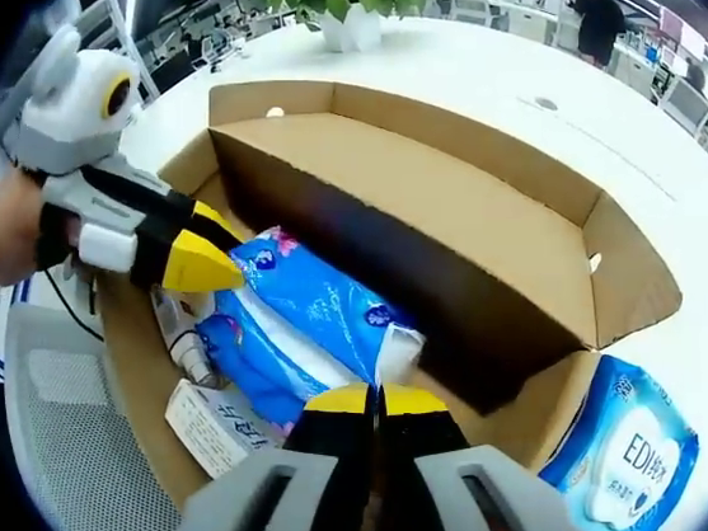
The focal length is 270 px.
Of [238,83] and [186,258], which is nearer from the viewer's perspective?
[186,258]

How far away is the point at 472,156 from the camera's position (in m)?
0.201

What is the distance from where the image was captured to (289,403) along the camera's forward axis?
0.390 feet

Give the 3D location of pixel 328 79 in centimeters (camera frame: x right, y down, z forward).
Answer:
(-5.3, -33.6, 40.0)

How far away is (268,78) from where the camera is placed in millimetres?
488

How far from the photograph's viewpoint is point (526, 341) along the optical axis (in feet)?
0.281

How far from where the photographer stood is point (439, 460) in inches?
2.11

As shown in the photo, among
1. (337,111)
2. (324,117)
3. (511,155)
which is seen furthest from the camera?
(337,111)

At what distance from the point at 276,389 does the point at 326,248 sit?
8.6 cm

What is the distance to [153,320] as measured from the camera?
6.93 inches

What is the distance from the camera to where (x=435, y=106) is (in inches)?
7.96

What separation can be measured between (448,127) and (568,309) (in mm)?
190

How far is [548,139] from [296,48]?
0.771m

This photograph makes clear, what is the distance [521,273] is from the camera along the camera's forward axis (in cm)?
8.7

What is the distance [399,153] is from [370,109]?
0.104 meters

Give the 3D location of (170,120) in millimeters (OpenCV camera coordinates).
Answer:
(-537, -414, 553)

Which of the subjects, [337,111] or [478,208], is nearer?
[478,208]

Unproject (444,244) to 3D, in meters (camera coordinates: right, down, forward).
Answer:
(0.033, -0.008, 0.095)

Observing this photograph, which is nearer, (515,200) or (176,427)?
(176,427)

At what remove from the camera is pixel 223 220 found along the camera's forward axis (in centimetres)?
16.4

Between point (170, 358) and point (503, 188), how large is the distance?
28.2cm

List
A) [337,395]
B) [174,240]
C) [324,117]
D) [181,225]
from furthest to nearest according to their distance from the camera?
1. [324,117]
2. [181,225]
3. [174,240]
4. [337,395]

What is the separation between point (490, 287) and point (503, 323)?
0.70 inches
